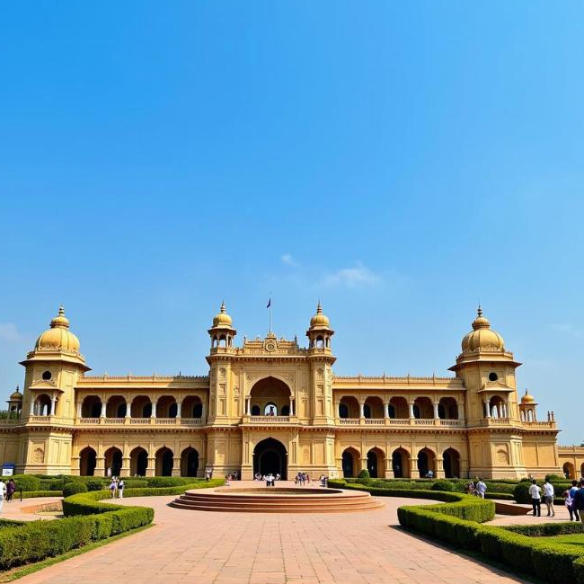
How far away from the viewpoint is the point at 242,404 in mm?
46847

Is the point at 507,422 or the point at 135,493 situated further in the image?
the point at 507,422

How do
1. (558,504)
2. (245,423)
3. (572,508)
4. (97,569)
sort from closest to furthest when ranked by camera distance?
(97,569)
(572,508)
(558,504)
(245,423)

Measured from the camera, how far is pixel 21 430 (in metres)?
45.6

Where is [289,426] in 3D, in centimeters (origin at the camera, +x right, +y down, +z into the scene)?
(-19, 1070, 4532)

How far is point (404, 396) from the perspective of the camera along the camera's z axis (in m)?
50.8

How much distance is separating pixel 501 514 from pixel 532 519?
3.47m

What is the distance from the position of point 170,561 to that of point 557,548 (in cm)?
730

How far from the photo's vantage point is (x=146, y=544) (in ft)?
44.9

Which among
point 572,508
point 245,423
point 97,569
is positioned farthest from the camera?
point 245,423

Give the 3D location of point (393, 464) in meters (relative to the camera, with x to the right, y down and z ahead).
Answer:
(9.15, 15.68, 52.18)

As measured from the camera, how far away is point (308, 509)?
2195 centimetres

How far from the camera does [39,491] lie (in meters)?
29.7

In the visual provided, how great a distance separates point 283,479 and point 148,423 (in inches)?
484

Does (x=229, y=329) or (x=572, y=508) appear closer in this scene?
(x=572, y=508)

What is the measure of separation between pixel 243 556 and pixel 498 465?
38.7m

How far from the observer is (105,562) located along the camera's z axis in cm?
1120

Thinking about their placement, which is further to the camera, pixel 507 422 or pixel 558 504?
pixel 507 422

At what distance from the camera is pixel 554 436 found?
1919 inches

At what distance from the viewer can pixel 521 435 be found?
47.8m

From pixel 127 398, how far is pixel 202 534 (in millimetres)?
35622

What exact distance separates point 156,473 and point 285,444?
1171 cm

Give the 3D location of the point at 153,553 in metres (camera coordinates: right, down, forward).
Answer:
(-3.08, 5.82, 12.50)
